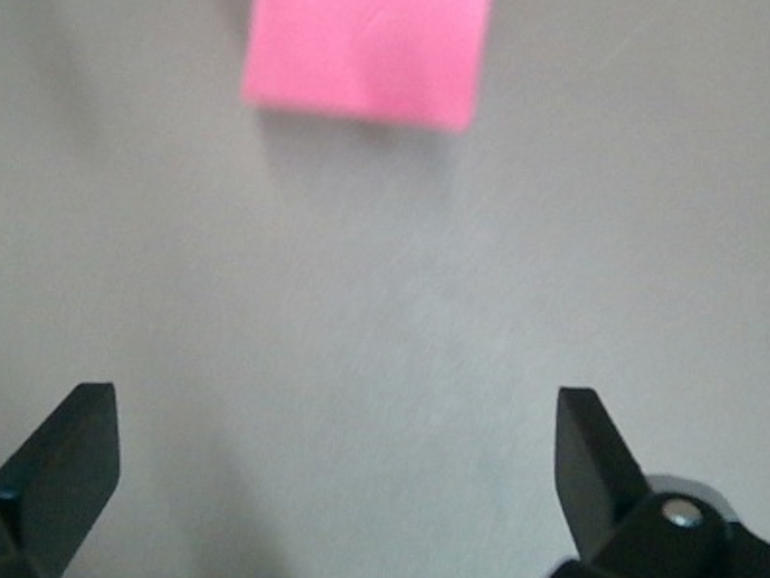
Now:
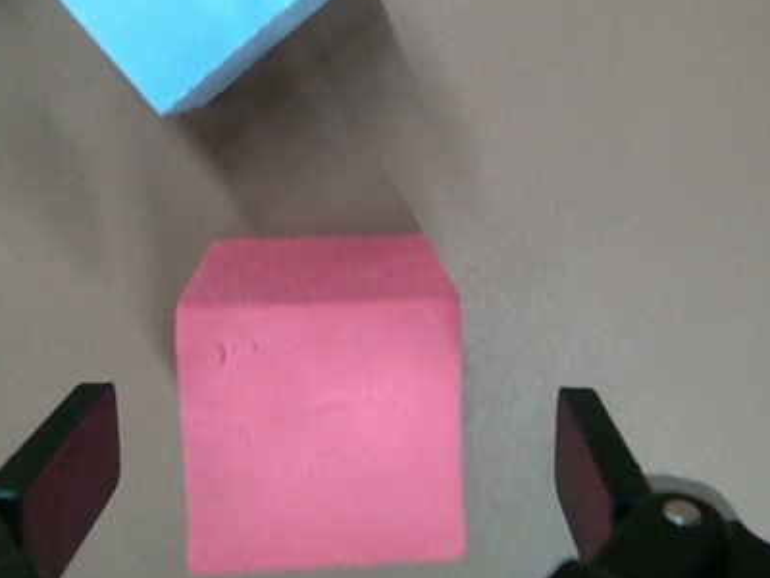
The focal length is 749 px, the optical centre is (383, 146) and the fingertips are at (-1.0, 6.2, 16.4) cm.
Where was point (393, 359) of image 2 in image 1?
out of view
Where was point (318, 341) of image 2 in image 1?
out of view
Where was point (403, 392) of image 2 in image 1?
out of view
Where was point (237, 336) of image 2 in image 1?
out of view
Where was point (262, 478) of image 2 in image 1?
[320, 18]
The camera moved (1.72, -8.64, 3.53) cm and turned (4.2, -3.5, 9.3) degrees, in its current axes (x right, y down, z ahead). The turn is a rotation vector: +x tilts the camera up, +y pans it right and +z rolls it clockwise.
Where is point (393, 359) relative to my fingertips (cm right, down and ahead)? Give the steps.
Same point in image 1: out of view, so can't triangulate
Depth: about 15.7 cm
Right of the camera = (x - centre x) * depth / focal length = (393 - 383) * 15.7 / 749 = 0.2 cm
Down from the camera = (y - centre y) * depth / focal length = (359 - 146) * 15.7 / 749 = 4.5 cm
Offset = (right, down, depth) - fingertips = (0.2, 4.5, 15.7) - (-1.0, 6.2, 16.4) = (1.2, -1.7, -0.7) cm
Between the fingers? maybe
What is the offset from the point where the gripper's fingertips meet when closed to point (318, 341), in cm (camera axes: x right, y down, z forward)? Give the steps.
Same point in image 1: out of view, so can't triangulate
Depth: about 15.5 cm
Right of the camera = (x - centre x) * depth / focal length = (318 - 383) * 15.5 / 749 = -1.3 cm
Down from the camera = (y - centre y) * depth / focal length = (341 - 146) * 15.5 / 749 = 4.0 cm
Offset = (right, down, depth) - fingertips = (-1.3, 4.0, 15.5) - (-1.0, 6.2, 16.4) = (-0.3, -2.2, -0.9) cm
Between the fingers? no
